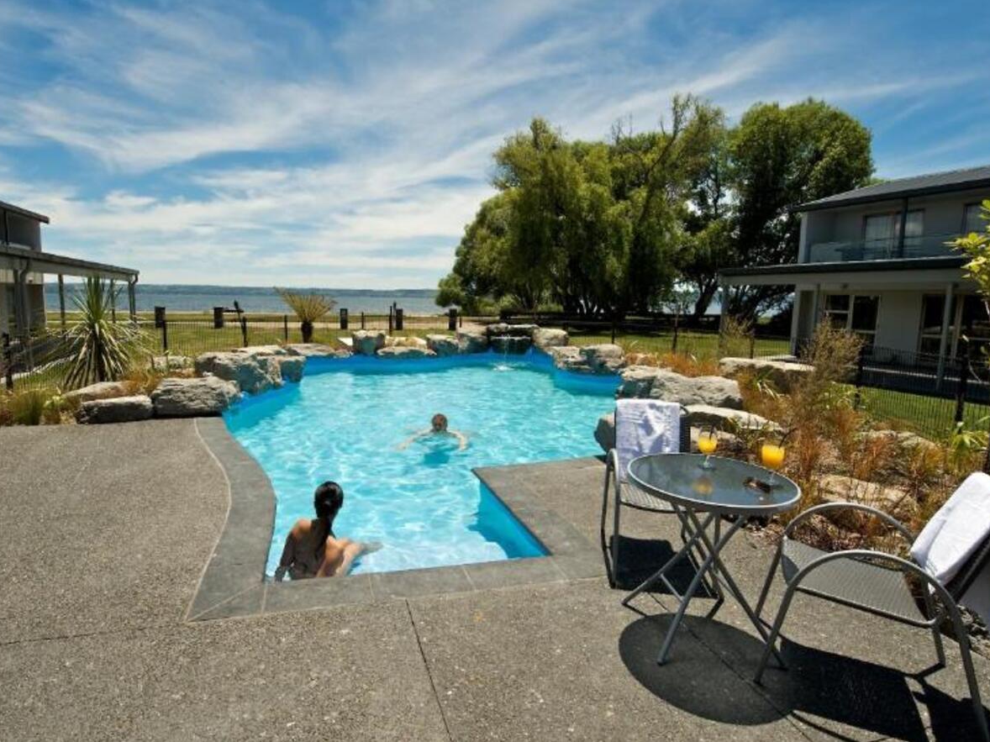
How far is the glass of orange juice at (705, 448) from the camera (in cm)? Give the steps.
Opposite edges: (702, 430), (711, 468)
Physical size: about 26.2 cm
Size in pixels = sqrt((711 - 702)^2 + (468 - 430)^2) = 39 px
Focal length: about 540 px
Distance = focal length * physical size / size in pixels = 540 * 26.2 / 39 = 362.8 cm
